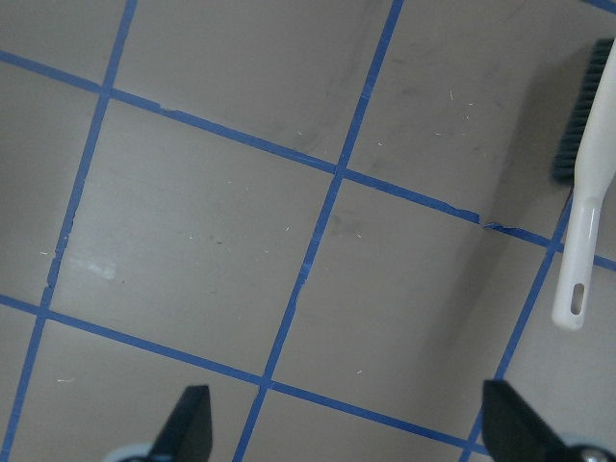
Operator: how much distance between gripper fingers and the brush
Options: 14 inches | 8 inches
Robot: 14 inches
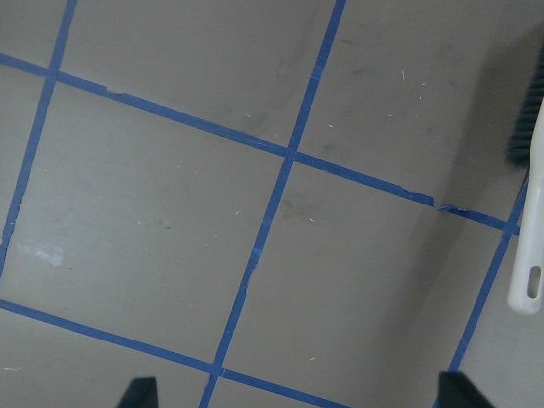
Operator: how much distance between gripper fingers and the brush
Options: 23 inches | 14 inches
Robot: 14 inches
